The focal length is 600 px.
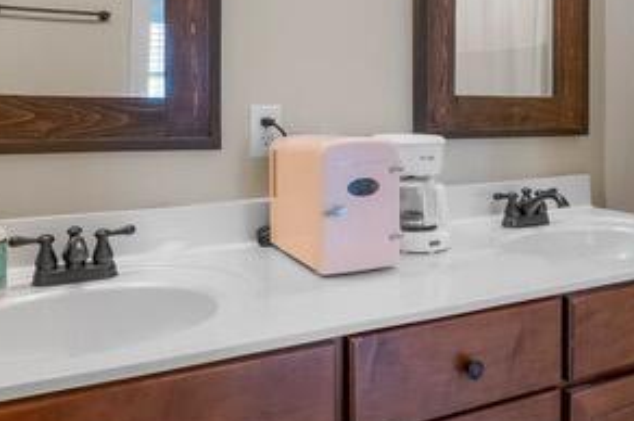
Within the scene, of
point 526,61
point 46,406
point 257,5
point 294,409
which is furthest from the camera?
point 526,61

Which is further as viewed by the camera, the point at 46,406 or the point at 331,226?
the point at 331,226

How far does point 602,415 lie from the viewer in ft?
3.87

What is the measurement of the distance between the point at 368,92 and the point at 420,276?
531mm

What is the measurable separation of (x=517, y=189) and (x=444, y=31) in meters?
0.49

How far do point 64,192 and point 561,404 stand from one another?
3.32 ft

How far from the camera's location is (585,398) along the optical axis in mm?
1151

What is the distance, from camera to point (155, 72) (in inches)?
49.0

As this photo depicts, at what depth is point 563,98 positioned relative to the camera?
68.8 inches

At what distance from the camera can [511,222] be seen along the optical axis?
158 cm

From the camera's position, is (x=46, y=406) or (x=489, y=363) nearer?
(x=46, y=406)

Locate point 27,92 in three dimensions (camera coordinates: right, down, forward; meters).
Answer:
(-0.57, -0.23, 1.15)

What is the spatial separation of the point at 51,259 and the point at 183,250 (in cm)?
27

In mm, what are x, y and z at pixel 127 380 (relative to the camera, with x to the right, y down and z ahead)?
(-233, 202, 781)

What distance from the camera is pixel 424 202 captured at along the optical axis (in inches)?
51.3

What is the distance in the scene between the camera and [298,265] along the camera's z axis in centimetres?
120

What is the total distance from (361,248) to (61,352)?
54 cm

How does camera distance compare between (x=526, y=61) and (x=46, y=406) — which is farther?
(x=526, y=61)

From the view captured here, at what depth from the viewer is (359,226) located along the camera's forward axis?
1.12 meters

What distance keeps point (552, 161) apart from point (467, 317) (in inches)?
37.5

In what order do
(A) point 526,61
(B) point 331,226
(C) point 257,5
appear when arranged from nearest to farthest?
(B) point 331,226
(C) point 257,5
(A) point 526,61

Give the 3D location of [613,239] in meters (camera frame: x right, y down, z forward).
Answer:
(0.76, 0.06, 1.59)

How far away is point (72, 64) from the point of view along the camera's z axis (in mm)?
1185
